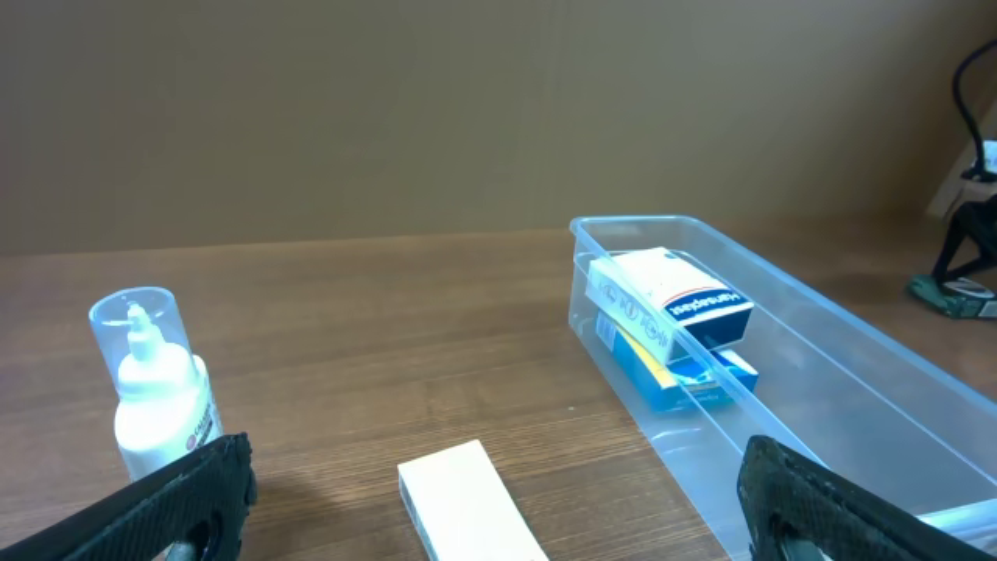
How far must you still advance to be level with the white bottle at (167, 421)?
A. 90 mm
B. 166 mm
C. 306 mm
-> A. 90 mm
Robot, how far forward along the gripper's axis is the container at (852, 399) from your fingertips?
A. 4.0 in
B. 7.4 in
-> B. 7.4 in
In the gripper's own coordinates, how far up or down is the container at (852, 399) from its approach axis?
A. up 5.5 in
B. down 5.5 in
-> B. down 5.5 in
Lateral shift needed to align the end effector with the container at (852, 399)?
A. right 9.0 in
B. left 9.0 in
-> A. right 9.0 in
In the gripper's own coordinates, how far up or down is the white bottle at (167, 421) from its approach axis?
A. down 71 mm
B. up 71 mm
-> A. down 71 mm
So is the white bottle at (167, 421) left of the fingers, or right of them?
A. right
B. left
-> B. left
